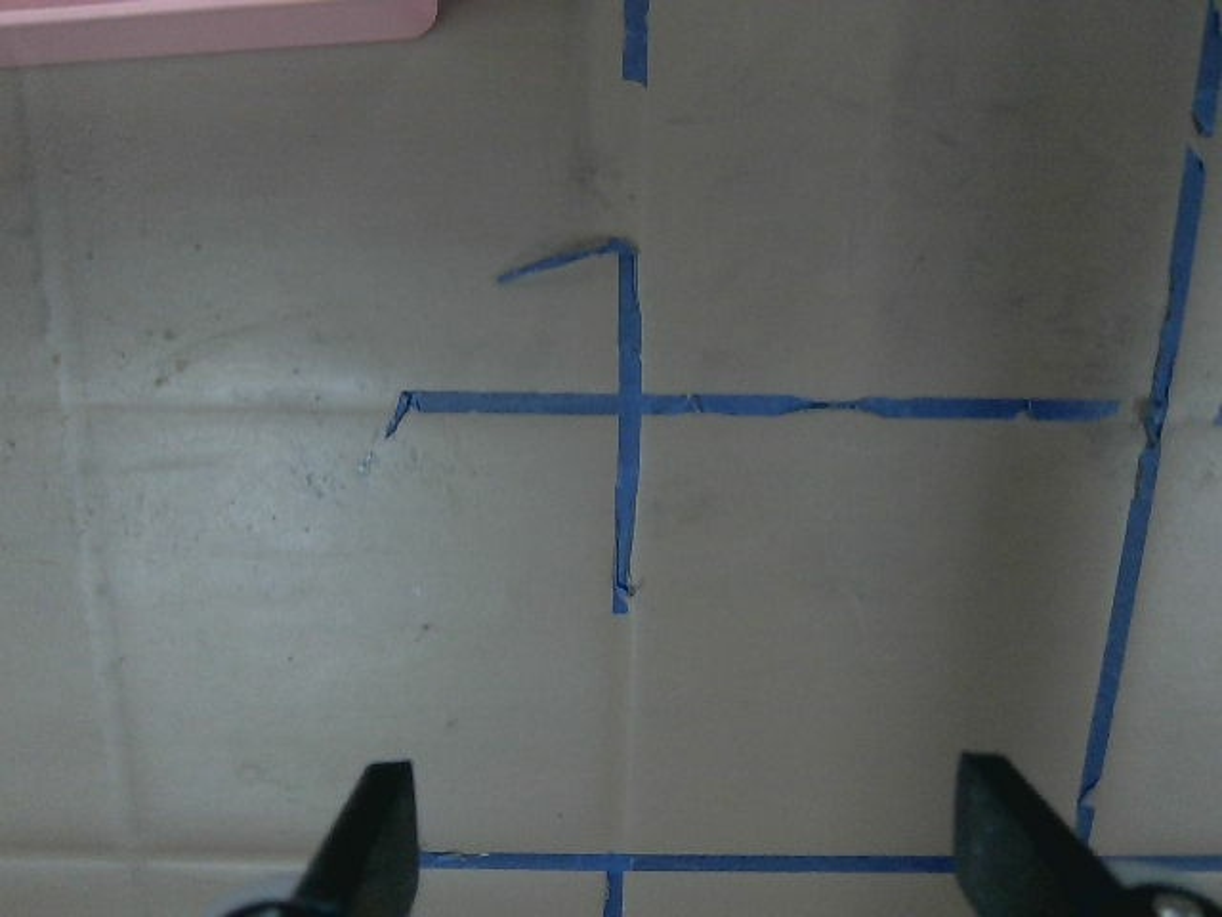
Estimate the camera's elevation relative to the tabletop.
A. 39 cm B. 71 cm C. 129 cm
A

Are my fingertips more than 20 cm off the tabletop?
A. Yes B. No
A

